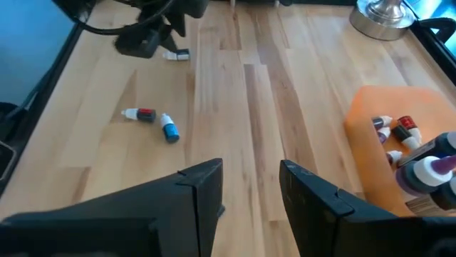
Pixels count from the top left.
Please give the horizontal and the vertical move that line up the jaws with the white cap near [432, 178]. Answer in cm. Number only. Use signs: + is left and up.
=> [-18.8, -6.9]
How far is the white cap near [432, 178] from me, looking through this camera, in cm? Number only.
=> 22.7
